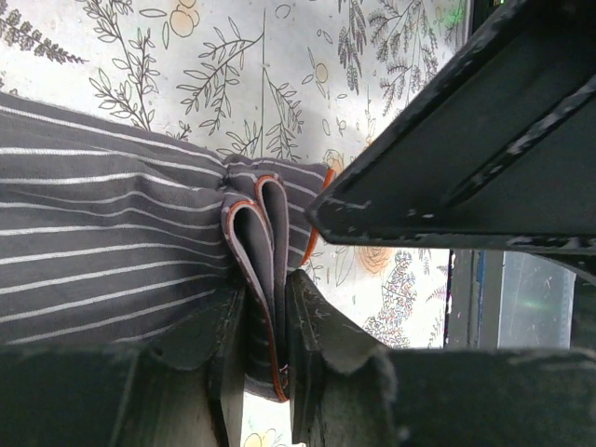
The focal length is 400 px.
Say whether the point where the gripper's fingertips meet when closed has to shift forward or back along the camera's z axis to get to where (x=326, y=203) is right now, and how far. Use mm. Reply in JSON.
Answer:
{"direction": "back", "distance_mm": 43}

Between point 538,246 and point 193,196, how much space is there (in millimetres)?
99

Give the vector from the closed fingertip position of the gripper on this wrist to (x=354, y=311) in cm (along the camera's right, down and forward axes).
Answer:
(4.1, 2.8, 7.3)

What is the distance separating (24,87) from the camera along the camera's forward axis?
0.103m

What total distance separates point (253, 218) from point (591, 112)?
0.291 feet

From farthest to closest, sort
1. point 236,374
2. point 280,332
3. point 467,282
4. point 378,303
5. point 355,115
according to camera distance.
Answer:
point 467,282 > point 378,303 > point 355,115 > point 280,332 > point 236,374

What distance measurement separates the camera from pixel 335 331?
8.5 cm

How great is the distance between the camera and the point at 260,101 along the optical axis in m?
0.165

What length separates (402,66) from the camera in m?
0.252

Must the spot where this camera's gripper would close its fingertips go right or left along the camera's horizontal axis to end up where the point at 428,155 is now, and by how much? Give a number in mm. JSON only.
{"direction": "right", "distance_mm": 41}

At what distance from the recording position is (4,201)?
0.093m

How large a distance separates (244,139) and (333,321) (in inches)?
3.68

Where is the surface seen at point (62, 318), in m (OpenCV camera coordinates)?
(-0.063, 0.026, 0.103)

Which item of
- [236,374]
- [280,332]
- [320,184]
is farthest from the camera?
[320,184]

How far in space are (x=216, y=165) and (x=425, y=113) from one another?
0.079 metres

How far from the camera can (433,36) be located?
0.927 ft

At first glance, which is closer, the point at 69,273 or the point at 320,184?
the point at 69,273

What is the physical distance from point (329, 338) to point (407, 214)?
0.038m

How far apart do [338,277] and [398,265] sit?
63 mm

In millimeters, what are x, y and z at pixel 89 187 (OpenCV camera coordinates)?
(-58, -10, 107)

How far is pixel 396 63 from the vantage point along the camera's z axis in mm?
247

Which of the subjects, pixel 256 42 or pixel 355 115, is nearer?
pixel 256 42

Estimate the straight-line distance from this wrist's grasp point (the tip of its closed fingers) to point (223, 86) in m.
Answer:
0.075

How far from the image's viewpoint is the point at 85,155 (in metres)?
0.107

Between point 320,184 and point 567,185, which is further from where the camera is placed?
point 320,184

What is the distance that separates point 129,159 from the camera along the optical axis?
11.8cm

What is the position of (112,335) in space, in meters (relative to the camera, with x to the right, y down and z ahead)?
(-0.054, 0.033, 0.113)
